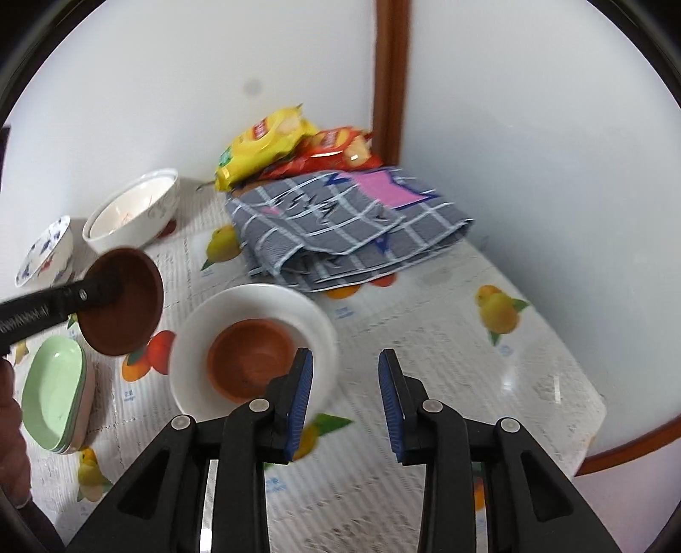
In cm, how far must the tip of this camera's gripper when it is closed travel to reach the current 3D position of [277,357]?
7.3

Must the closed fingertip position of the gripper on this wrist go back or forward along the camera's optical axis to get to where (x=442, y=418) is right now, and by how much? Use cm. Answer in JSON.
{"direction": "back", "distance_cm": 6.0}

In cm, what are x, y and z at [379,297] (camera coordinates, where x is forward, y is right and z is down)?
(26.7, 3.4, 0.7)

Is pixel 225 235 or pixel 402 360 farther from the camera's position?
pixel 225 235

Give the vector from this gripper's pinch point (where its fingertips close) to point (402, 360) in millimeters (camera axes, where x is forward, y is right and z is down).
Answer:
(93, 48, 26)

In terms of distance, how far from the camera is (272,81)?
0.367 metres

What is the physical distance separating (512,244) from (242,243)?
0.423 meters

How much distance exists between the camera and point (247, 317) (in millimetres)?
202

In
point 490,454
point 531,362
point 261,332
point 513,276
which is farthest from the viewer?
point 513,276

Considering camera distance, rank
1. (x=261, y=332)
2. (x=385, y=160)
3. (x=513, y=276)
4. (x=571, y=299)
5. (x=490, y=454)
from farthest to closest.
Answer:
(x=385, y=160) > (x=513, y=276) > (x=571, y=299) > (x=261, y=332) > (x=490, y=454)

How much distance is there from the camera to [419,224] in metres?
0.296

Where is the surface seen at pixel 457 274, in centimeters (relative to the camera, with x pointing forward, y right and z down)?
(29.0, 13.1, -1.8)

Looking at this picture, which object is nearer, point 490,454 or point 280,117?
point 490,454

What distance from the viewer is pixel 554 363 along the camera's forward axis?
0.211 metres

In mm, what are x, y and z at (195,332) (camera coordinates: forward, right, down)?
(176, -116, 33)

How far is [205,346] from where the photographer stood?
0.180 metres

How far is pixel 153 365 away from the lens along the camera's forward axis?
0.672 feet

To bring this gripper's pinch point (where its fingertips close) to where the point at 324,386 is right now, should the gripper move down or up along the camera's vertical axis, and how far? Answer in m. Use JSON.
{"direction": "down", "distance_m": 0.022}

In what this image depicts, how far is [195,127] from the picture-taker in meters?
0.358

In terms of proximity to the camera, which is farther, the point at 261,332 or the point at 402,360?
the point at 402,360

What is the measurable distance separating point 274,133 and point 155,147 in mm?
247

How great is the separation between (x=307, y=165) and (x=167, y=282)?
0.894 feet

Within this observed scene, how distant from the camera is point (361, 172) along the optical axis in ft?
1.201

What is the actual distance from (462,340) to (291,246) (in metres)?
0.182

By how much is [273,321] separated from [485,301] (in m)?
0.224

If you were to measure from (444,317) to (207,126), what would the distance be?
0.505m

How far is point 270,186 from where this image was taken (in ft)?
1.072
